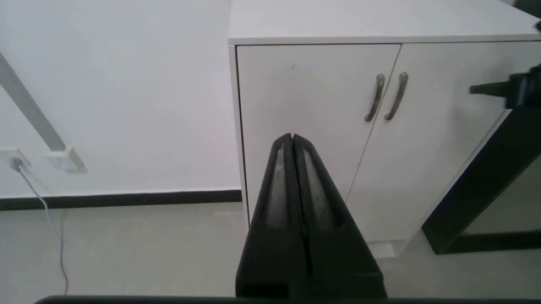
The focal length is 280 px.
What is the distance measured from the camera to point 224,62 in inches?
26.48

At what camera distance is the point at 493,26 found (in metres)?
0.411

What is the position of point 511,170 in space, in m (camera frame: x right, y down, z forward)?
(0.563, 0.033, 0.644)

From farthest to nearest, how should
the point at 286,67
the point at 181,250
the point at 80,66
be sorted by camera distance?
1. the point at 181,250
2. the point at 80,66
3. the point at 286,67

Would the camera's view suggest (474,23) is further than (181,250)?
No

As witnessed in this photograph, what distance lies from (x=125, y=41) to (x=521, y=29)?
72.9cm

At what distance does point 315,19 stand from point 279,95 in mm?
122

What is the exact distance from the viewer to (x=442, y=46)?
1.308ft

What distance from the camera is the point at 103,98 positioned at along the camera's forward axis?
2.371 ft

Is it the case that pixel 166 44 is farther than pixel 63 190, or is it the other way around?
pixel 63 190

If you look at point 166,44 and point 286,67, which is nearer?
point 286,67

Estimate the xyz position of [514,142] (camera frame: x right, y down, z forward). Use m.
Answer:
(0.562, -0.032, 0.635)

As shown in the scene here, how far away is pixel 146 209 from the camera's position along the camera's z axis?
102.3cm

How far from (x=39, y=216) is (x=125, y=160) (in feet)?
1.438

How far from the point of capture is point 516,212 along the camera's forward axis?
782 mm

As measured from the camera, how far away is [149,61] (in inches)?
26.03

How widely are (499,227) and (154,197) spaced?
3.678 feet

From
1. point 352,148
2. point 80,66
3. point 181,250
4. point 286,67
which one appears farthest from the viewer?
point 181,250

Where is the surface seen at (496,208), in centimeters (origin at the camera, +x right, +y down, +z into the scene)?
(61.6, 14.1, 75.0)

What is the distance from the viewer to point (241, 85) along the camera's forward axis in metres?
0.404

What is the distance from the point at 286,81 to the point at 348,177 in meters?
0.286

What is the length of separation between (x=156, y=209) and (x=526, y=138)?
108.5 cm

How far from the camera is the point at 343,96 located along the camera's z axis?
0.442 metres
